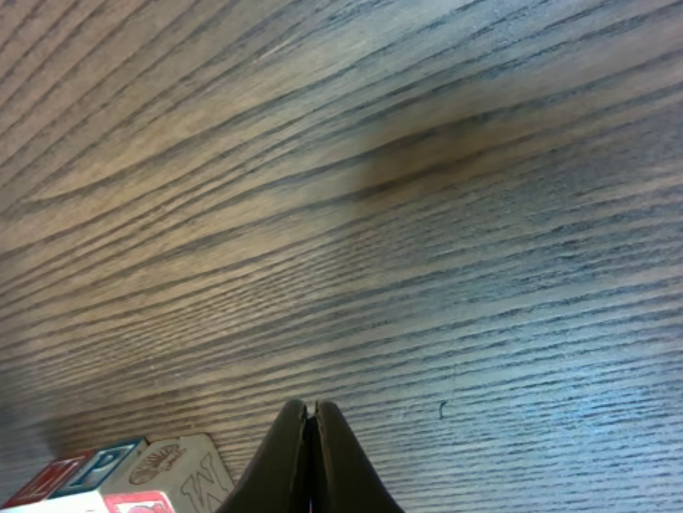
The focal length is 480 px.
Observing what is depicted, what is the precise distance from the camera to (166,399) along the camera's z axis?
0.180 meters

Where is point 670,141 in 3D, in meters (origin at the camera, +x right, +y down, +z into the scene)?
(0.076, -0.026, 0.114)

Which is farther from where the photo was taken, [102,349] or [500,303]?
[102,349]

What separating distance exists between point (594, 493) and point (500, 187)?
97 mm

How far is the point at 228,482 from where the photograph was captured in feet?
0.597

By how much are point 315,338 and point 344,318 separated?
1.3 centimetres

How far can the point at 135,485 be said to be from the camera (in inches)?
6.32

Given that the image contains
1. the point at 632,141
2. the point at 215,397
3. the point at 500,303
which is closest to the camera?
the point at 632,141

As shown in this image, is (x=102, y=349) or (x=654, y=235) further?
(x=102, y=349)

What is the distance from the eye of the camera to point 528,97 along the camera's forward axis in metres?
0.118

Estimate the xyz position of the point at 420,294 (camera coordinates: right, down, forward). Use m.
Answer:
(0.023, 0.011, 0.141)

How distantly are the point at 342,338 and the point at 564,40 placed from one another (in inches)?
3.93

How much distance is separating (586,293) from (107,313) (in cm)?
16.0

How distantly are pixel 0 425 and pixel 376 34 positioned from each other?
237mm

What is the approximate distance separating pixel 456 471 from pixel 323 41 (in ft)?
0.449

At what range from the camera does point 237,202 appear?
0.146m

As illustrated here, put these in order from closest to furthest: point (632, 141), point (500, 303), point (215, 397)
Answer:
point (632, 141), point (500, 303), point (215, 397)

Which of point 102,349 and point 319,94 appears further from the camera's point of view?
point 102,349

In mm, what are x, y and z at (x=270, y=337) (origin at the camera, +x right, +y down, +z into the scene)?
(-24, 27, 159)

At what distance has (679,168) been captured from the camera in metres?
0.115

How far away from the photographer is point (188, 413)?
180 millimetres

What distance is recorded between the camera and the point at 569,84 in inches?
4.54

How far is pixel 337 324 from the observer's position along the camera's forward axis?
0.496ft
